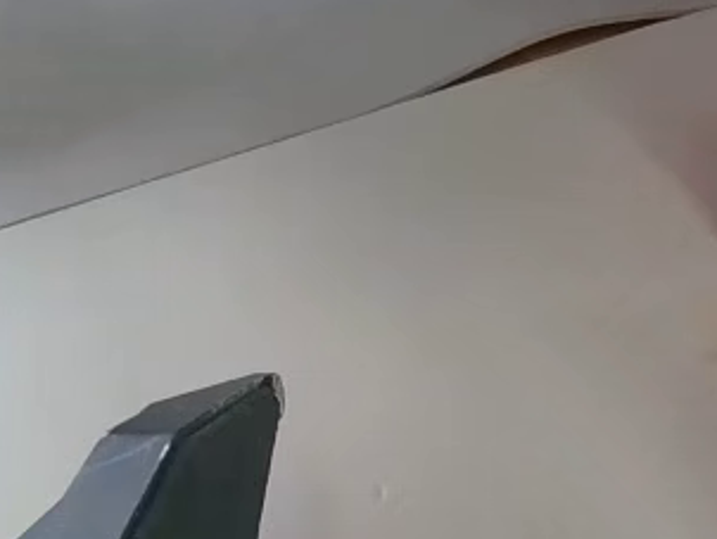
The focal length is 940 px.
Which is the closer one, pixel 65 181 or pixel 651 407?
pixel 651 407

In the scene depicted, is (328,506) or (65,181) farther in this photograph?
(65,181)

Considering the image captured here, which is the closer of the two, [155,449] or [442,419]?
[155,449]

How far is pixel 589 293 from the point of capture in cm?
17.1

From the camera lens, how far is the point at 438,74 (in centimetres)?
23.4

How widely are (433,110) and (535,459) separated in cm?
10.1

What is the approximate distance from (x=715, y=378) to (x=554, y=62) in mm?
106

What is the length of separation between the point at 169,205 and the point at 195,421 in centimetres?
12.5

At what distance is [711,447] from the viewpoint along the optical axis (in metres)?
0.141

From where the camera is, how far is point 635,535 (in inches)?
5.20

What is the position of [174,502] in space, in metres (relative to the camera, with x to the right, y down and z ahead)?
(-0.014, 0.018, 0.076)

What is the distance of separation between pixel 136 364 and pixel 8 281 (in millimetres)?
38

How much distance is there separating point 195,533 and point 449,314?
0.318ft

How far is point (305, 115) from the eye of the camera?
0.226 m

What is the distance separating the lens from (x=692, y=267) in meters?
0.174

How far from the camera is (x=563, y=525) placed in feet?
0.444

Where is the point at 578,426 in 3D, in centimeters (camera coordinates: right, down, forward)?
(3.6, 2.5, 14.9)

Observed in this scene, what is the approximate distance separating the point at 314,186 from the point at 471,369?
0.202 ft

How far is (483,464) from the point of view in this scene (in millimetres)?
146

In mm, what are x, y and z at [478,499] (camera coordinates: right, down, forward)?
(18, 35, 141)

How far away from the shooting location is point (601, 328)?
164 millimetres

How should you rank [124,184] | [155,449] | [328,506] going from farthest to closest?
[124,184] > [328,506] > [155,449]

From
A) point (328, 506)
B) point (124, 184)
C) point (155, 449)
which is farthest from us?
point (124, 184)
